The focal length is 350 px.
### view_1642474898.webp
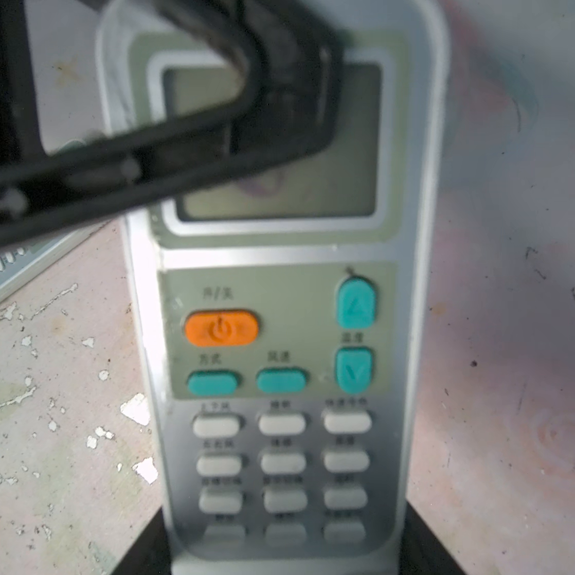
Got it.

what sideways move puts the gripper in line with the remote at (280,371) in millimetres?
1mm to the right

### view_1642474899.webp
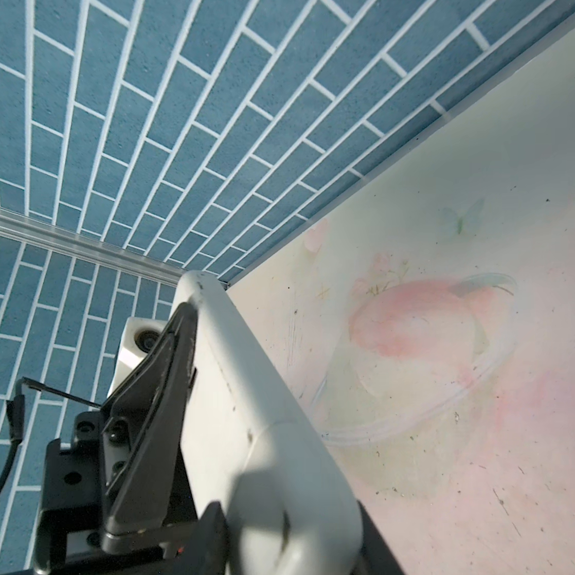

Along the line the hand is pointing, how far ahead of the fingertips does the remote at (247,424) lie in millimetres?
About 10mm

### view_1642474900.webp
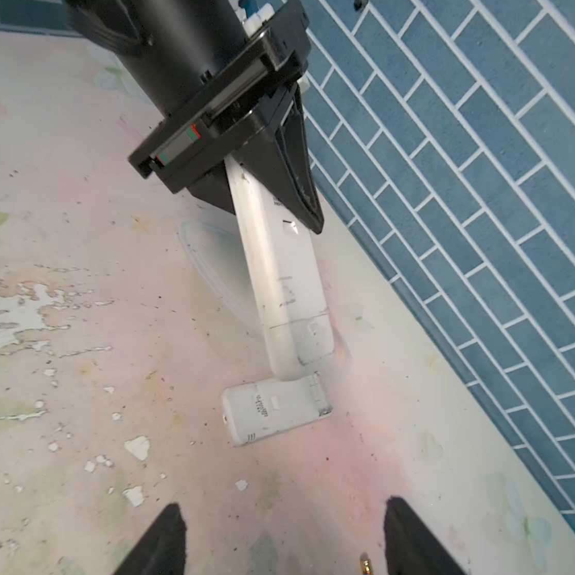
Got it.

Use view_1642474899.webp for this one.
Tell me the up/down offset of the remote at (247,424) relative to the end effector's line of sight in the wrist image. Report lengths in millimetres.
23mm up

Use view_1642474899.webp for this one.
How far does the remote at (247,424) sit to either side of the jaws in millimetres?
7mm to the left

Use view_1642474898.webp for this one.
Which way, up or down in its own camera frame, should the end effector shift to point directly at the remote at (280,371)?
Up

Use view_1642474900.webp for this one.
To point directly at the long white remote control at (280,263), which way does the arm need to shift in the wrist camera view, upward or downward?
Up

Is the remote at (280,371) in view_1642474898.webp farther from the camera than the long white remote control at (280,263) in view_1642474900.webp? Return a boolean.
False

